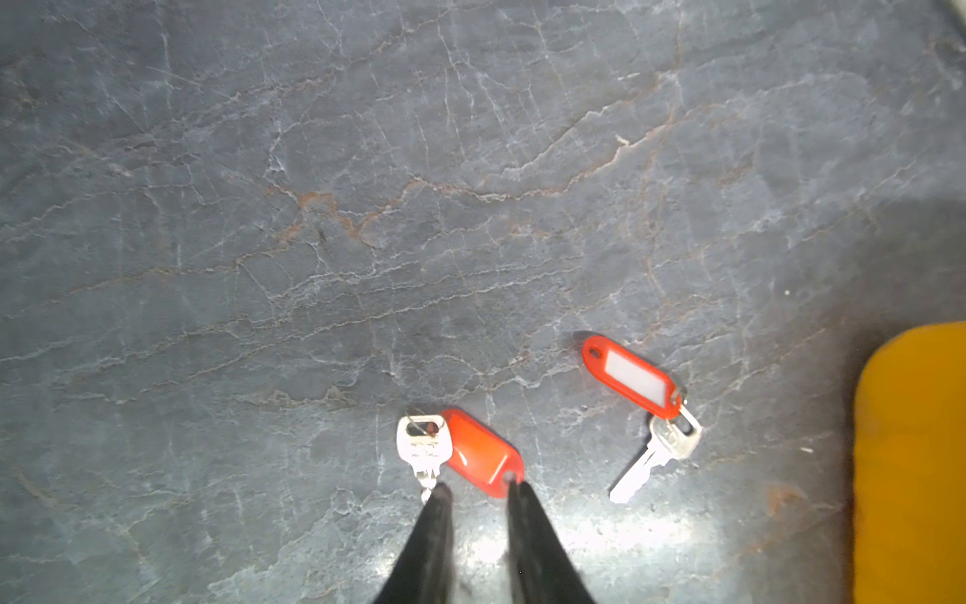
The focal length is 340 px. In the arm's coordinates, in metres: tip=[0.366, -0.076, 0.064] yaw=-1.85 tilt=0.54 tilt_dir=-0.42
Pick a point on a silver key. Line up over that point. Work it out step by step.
Silver key: at (424, 441)
Where the gripper would land: (469, 432)
Error right in the picture ≈ -0.020 m
Error up in the picture ≈ -0.003 m
Picture right, in the arm's axes = (cos(yaw), sin(yaw)) = (cos(-1.85), sin(-1.85)) = (-0.276, -0.961)
Picture up, in the arm's axes = (-sin(yaw), cos(yaw)) = (0.961, -0.276)
Move = error right * picture right + error up * picture up = -0.020 * (-0.276, -0.961) + (-0.003) * (0.961, -0.276) = (0.003, 0.020) m
New position = tip + move = (0.366, -0.076) + (0.003, 0.020) = (0.369, -0.056) m
Distance to move = sqrt(0.003^2 + 0.020^2) = 0.02022 m
Lined up before the move (within 0.02 m)? 0.02022 >= 0.02, so no
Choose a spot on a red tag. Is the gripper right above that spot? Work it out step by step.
Red tag: at (615, 366)
Where the gripper would land: (469, 432)
Error right in the picture ≈ 0.065 m
Error up in the picture ≈ 0.027 m
Picture right, in the arm's axes = (cos(yaw), sin(yaw)) = (cos(-1.85), sin(-1.85)) = (-0.276, -0.961)
Picture up, in the arm's axes = (-sin(yaw), cos(yaw)) = (0.961, -0.276)
Move = error right * picture right + error up * picture up = 0.065 * (-0.276, -0.961) + 0.027 * (0.961, -0.276) = (0.008, -0.070) m
New position = tip + move = (0.366, -0.076) + (0.008, -0.070) = (0.374, -0.146) m
Distance to move = sqrt(0.008^2 + (-0.070)^2) = 0.070 m
Lined up (within 0.02 m)? 0.070 >= 0.02, so no
